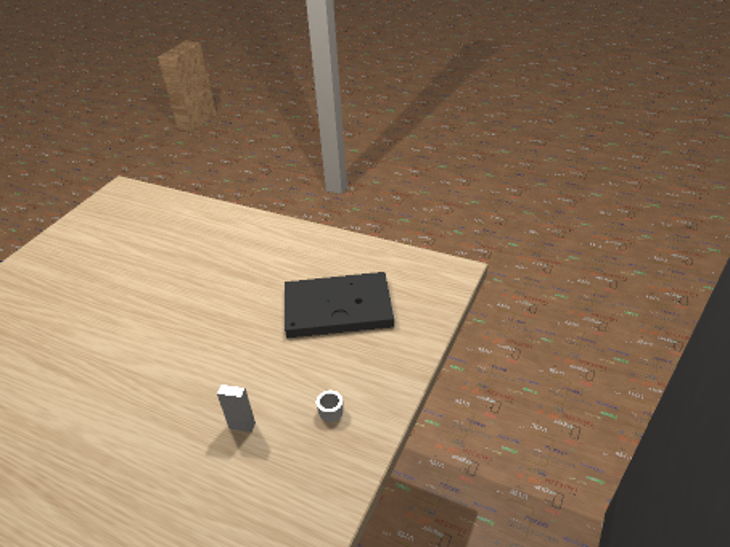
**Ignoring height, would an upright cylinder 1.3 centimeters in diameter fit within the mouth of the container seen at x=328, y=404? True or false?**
True

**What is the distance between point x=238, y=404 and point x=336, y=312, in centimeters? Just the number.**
24.0

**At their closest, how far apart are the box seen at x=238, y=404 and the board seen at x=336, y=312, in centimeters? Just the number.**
15.7

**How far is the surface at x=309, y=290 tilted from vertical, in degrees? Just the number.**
90

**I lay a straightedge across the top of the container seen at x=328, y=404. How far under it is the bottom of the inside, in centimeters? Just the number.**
2.0

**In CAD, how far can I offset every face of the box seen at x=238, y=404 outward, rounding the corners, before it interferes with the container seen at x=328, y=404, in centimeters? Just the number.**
8.4

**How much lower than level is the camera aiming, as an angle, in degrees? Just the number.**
40

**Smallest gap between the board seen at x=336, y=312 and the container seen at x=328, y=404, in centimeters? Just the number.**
12.8

